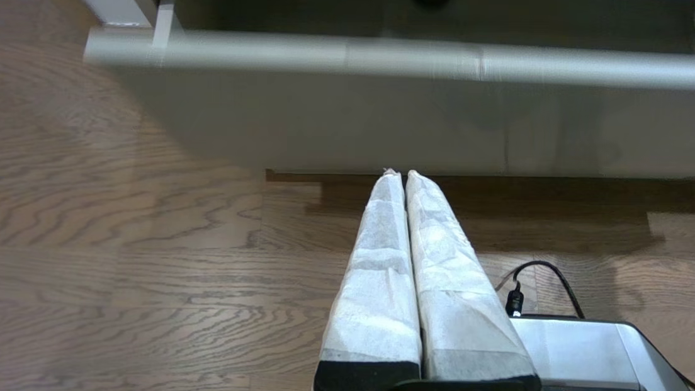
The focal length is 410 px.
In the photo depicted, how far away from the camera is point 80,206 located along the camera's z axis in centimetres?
96.8

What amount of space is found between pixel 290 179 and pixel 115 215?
0.40 metres

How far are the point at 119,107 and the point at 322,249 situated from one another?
61.5 cm

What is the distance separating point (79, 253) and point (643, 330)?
1.28 m

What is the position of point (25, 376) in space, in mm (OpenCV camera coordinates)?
(-661, 374, 866)

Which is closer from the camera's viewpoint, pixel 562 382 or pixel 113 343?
pixel 562 382

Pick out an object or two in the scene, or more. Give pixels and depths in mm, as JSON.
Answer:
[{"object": "wooden floor", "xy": [122, 258], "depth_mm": 931}]

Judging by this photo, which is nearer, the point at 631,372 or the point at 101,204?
the point at 631,372

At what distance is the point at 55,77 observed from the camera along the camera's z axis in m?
1.07

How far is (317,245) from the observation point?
3.068ft

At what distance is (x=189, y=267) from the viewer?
92.2 centimetres

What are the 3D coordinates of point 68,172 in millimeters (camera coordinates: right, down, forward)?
(-652, -54, 994)

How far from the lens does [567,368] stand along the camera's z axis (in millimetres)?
618

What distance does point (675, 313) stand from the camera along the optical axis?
895 mm

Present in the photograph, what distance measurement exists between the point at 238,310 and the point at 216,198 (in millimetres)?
260

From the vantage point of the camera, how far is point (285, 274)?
0.92 meters

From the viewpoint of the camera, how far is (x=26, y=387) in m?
0.86
